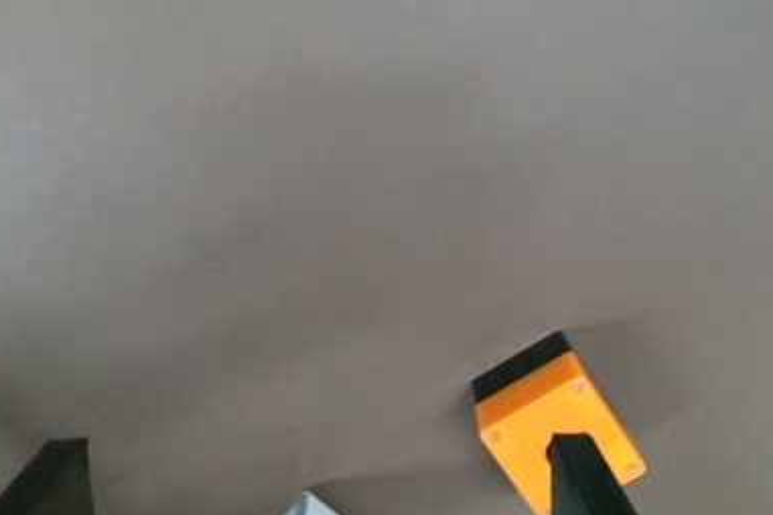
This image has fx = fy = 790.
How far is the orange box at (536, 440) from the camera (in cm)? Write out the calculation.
True size ≈ 7.4 cm
Endpoints: (499, 465), (603, 397)
Apparent size = √((603 − 499)² + (465 − 397)²) = 124 px
Distance = focal length × true size ÷ apparent size = 790 × 7.4 ÷ 124 = 47.1 cm
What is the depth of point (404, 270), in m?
0.509
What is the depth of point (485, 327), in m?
0.516
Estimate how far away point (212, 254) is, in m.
0.511
